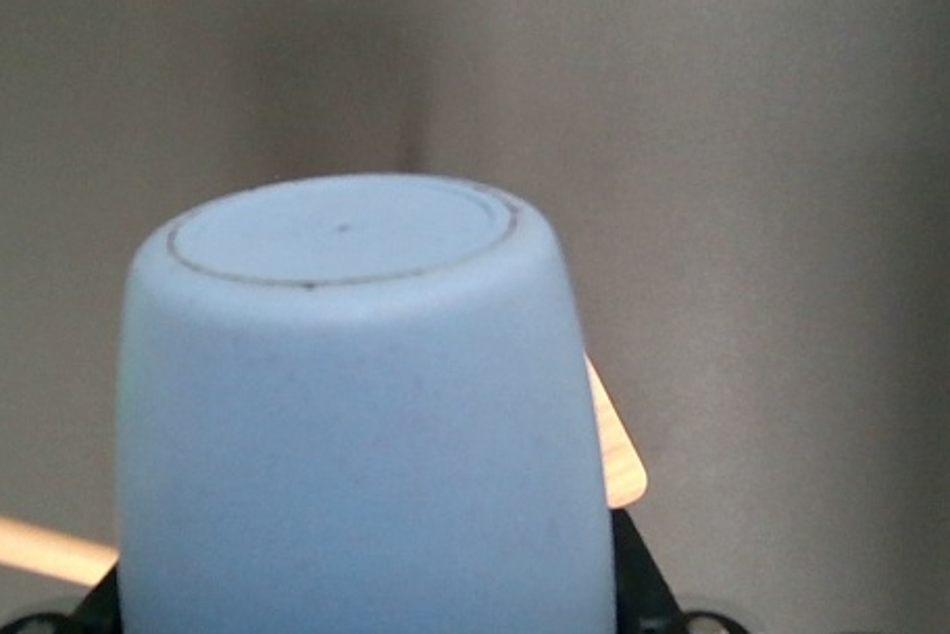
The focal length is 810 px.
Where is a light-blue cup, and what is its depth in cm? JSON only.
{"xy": [367, 570], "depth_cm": 11.3}
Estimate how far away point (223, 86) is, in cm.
44.8
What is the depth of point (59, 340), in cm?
47.7
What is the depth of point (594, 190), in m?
0.42
